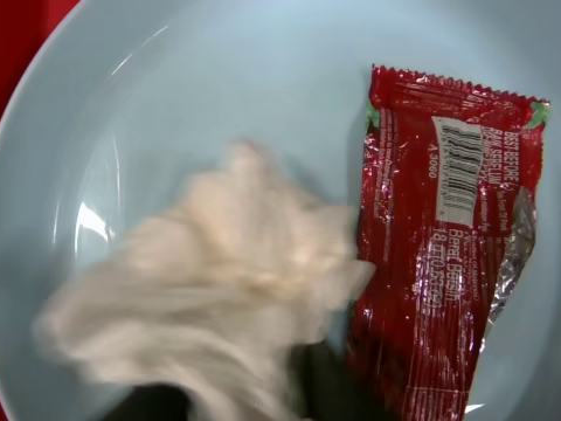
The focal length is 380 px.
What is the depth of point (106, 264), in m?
0.106
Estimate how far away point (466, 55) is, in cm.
12.1
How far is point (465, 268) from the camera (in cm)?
10.7
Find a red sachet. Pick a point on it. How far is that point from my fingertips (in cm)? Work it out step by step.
Where the fingertips would meet: pixel (251, 345), depth ≈ 9.5 cm
Red sachet: pixel (452, 158), depth ≈ 11.1 cm
Ahead = object depth - fingertip depth = 11.1 - 9.5 = 1.6 cm
Right of the fingertips ≈ 5.9 cm
Down from the fingertips ≈ -4.9 cm
Total distance = √(ahead² + right² + down²) = √(1.6² + 5.9² + (-4.9)²) = 7.8 cm
